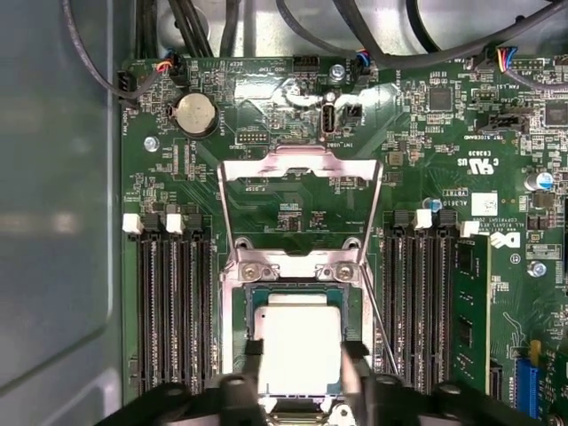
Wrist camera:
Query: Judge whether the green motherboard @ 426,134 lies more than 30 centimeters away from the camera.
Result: no
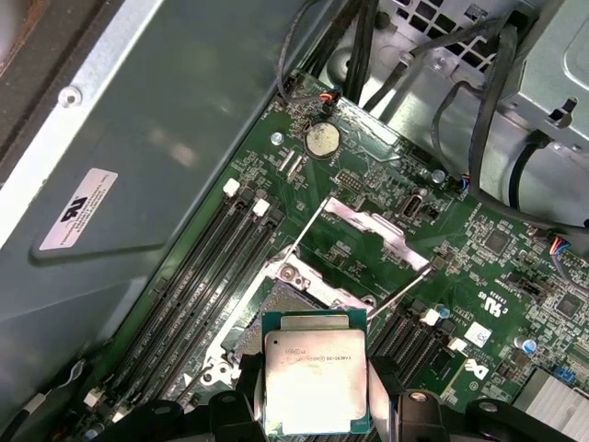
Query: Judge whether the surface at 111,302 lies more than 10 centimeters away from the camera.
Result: yes
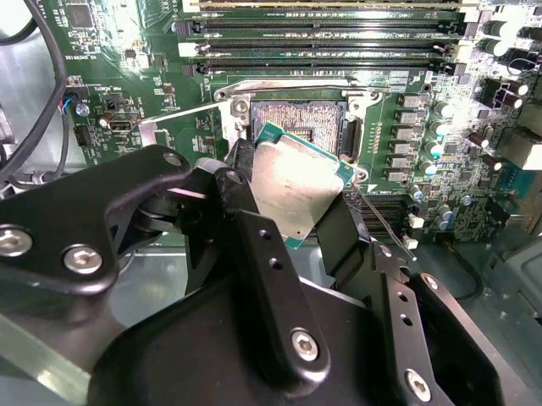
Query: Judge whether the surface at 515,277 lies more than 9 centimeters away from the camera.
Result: yes
